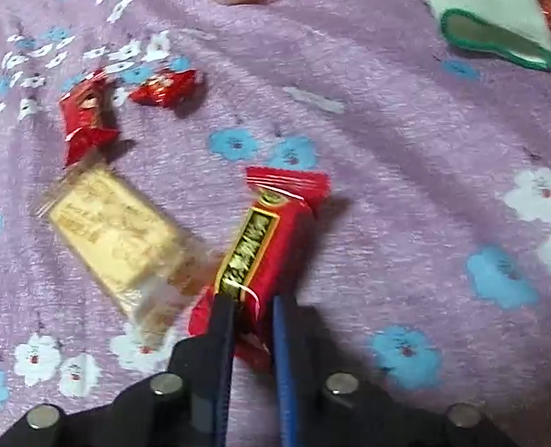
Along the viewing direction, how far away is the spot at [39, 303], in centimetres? 14.9
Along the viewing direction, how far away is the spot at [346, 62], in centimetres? 18.7
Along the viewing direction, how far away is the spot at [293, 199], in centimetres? 14.0
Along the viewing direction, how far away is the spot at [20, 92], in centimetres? 24.3
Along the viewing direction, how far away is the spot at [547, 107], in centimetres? 15.7
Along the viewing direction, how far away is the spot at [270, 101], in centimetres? 18.0
